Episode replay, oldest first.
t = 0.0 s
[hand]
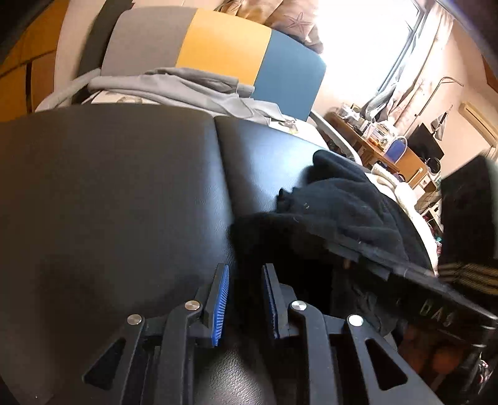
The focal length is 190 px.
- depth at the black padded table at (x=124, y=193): 183 millimeters
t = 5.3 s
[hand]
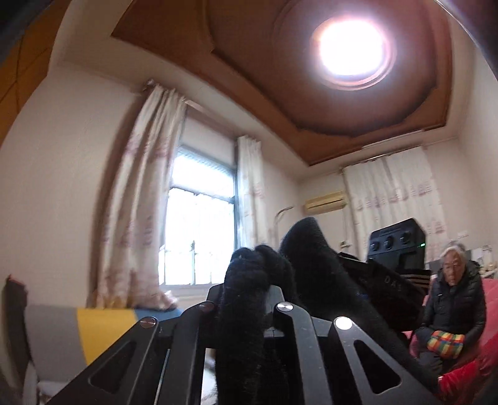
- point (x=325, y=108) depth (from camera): 2091 millimeters
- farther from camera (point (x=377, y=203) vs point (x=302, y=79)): point (x=377, y=203)
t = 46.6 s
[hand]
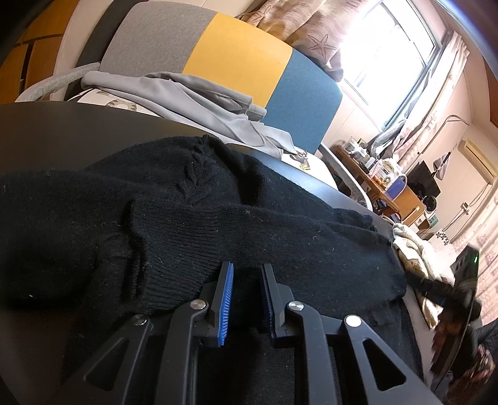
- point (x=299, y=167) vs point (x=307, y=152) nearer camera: point (x=299, y=167)
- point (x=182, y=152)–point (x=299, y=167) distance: 566 millimeters
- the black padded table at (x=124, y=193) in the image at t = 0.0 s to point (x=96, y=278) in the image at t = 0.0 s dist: 101 millimeters
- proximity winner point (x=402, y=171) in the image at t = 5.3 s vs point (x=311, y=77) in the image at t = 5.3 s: point (x=311, y=77) in the image at t = 5.3 s
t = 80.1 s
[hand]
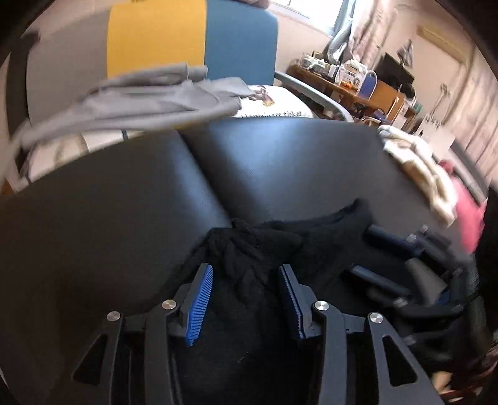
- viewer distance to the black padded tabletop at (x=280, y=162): 252 millimeters
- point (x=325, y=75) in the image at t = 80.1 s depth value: 919 millimeters
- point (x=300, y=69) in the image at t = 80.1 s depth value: 977 millimeters
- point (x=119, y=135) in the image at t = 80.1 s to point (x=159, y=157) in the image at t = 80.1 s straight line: 299 millimeters
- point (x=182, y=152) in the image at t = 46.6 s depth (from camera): 168 millimeters
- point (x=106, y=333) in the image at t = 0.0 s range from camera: 99 millimeters
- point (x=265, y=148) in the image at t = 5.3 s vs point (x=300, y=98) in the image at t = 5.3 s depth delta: 849 millimeters
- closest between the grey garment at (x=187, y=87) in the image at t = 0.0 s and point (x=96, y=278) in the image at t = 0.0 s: point (x=96, y=278) in the image at t = 0.0 s
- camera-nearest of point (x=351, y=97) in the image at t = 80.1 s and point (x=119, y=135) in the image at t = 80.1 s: point (x=119, y=135) in the image at t = 80.1 s
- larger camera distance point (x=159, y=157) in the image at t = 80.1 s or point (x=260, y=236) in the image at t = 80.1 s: point (x=159, y=157) in the image at t = 80.1 s
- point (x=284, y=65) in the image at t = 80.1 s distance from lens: 1003 millimeters
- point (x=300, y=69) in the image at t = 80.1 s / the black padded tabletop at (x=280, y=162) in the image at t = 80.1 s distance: 1222 millimeters
